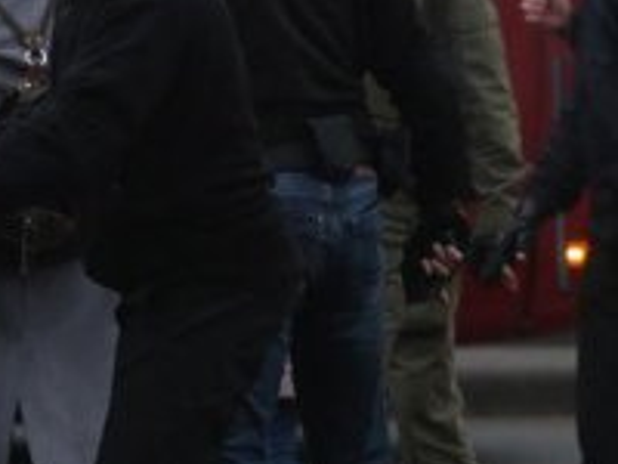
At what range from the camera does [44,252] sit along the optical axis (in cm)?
1771

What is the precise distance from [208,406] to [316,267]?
1486mm

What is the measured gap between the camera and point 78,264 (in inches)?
705

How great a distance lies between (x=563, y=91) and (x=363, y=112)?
11896 mm

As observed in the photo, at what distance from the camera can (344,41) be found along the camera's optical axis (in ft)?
54.9

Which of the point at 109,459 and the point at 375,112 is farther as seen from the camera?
the point at 375,112

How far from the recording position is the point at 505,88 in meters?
20.5

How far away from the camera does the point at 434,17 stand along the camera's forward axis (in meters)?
20.1

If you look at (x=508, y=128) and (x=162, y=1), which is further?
(x=508, y=128)

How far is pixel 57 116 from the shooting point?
14.7m

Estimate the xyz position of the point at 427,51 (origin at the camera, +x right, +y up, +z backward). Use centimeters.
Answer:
(24, 36, -1681)

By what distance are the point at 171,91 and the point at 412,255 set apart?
251 cm

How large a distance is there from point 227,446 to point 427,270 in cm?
113

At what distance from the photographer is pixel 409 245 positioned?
17386mm

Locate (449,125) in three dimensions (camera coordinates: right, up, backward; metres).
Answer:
(0.28, 0.21, -16.83)

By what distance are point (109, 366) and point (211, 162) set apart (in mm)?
3030

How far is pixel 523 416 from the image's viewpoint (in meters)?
30.9

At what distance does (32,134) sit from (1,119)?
272cm

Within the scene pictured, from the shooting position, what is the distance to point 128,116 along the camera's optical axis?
14686mm

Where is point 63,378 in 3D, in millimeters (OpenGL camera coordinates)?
(-523, -313, -17928)

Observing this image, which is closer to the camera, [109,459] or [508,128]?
[109,459]
